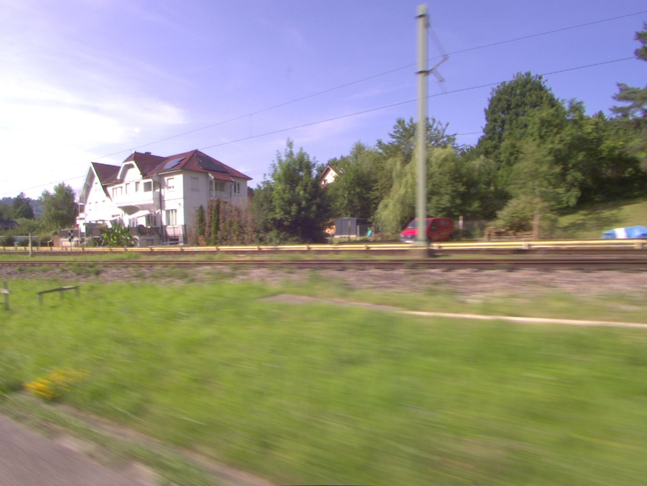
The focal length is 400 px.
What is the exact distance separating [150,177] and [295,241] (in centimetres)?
2700

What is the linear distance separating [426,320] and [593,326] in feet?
6.59

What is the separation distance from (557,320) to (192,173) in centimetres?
4581

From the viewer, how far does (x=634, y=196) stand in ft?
116

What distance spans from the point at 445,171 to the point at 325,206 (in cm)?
995

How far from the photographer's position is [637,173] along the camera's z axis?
37.2m

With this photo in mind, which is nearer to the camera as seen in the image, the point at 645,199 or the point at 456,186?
the point at 456,186

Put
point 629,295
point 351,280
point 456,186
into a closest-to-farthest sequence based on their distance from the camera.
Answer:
point 629,295 < point 351,280 < point 456,186

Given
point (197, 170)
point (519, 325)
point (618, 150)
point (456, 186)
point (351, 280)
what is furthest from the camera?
point (197, 170)

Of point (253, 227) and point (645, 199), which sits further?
point (645, 199)

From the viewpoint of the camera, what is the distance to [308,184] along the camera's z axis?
2943 cm

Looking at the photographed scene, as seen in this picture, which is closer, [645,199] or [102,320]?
[102,320]

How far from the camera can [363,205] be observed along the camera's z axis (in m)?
45.9

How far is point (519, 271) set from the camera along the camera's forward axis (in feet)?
27.3

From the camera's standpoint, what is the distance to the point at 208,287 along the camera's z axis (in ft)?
29.4

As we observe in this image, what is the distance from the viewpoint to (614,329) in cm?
486

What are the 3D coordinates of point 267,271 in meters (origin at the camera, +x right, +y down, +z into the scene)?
(-1.48, 0.73, 10.51)

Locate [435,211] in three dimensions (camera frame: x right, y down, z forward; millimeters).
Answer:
(8837, -2362, 31417)

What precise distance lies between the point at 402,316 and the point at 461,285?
2433 millimetres

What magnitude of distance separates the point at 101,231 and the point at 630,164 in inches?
2202

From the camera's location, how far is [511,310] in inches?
237

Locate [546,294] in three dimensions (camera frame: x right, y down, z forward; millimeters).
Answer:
(3742, 834, 6627)

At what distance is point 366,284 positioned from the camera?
8271 millimetres
